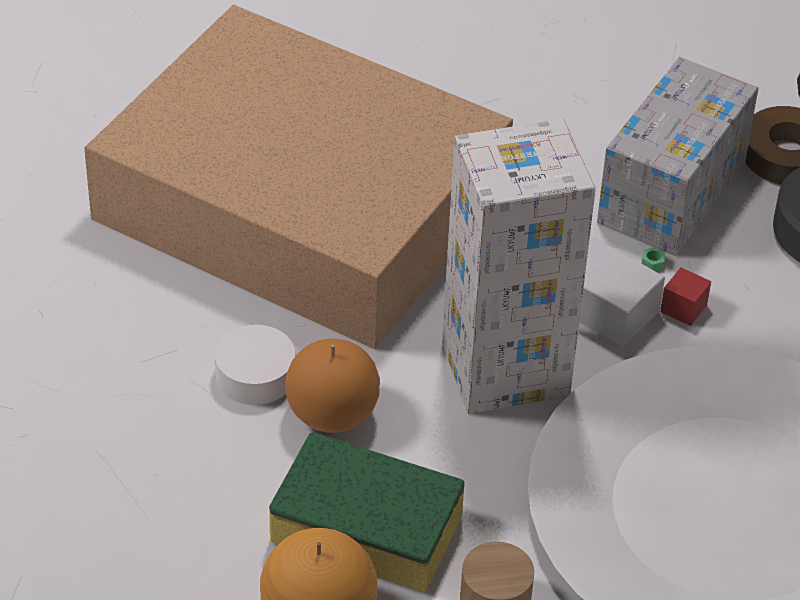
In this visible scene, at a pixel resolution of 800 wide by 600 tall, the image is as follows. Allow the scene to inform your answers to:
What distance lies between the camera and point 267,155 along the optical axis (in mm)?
1655

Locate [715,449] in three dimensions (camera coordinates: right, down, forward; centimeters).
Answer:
(21.4, 10.1, 156.7)

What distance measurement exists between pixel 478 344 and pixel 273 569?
221mm

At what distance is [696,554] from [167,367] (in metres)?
0.39

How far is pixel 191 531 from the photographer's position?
1511 millimetres

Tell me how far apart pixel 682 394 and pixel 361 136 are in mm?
299

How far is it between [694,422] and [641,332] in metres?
0.09

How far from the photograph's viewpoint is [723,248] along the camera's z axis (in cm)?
170.8

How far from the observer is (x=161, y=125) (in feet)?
5.49

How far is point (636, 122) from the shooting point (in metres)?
1.69

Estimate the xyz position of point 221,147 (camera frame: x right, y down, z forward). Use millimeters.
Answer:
(-128, -109, 1660)

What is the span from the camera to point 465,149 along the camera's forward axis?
58.25 inches

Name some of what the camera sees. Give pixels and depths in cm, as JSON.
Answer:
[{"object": "cube", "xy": [685, 296], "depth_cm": 163.7}]

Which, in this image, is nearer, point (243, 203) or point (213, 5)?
point (243, 203)

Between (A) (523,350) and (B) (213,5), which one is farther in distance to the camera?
(B) (213,5)

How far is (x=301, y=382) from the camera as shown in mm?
1539

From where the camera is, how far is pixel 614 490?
1.54 metres

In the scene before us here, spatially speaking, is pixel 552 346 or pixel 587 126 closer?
pixel 552 346
